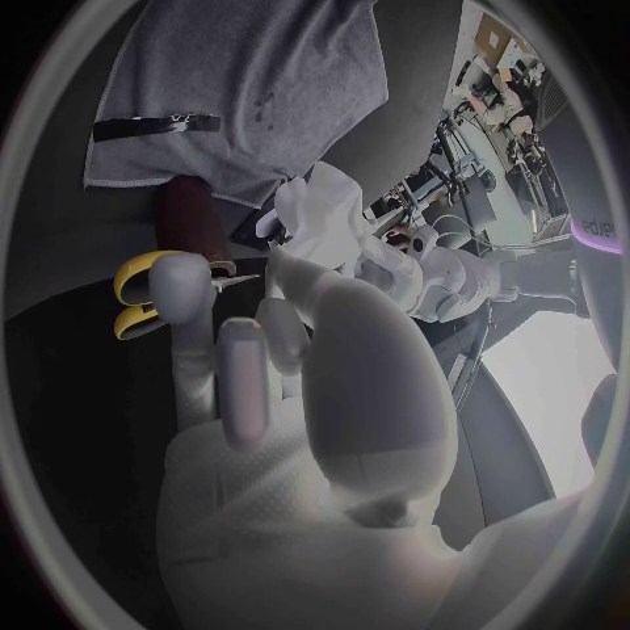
Depth estimate for the surface at (427, 210), please. Give it in centimeters. Tell me briefly.
Answer:
Depth: 117.8cm.
Is distance camera to the surface at (218, 261) smaller than 30cm? Answer yes or no.
Answer:
yes
Could you work out the distance between the surface at (427, 210) and the surface at (432, 336) (centimeters)? Tell me briefly.
Answer:
Best guess: 149.1cm.
